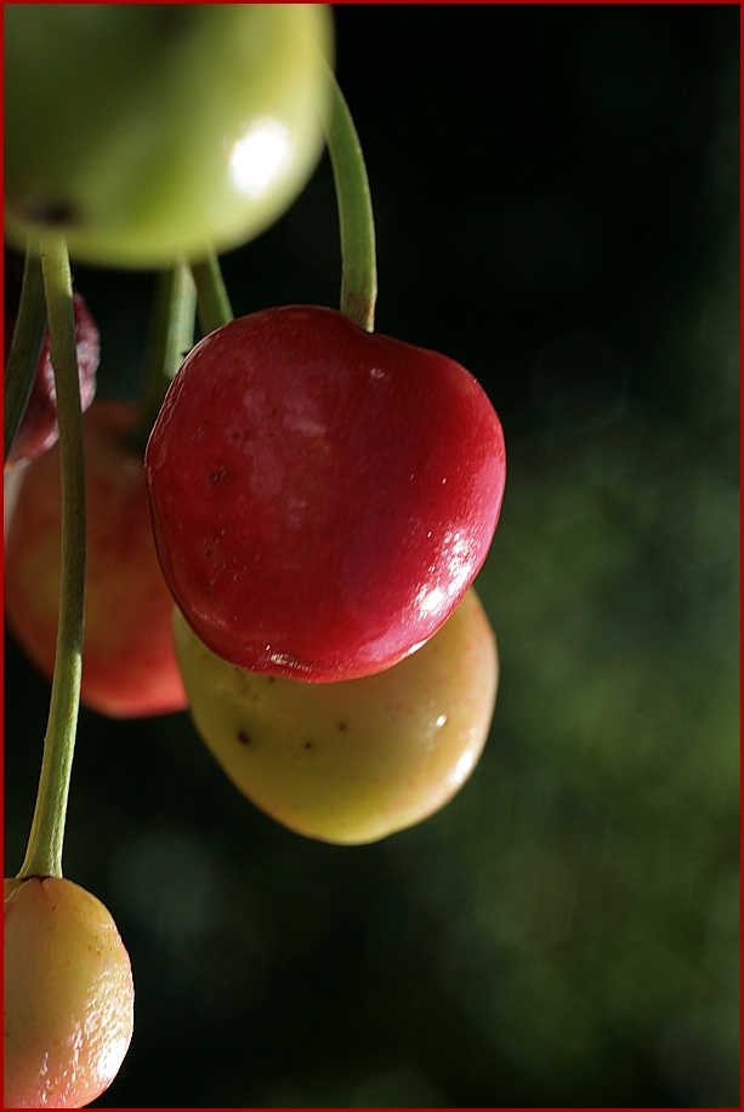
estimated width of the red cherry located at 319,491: 0.7 inches.
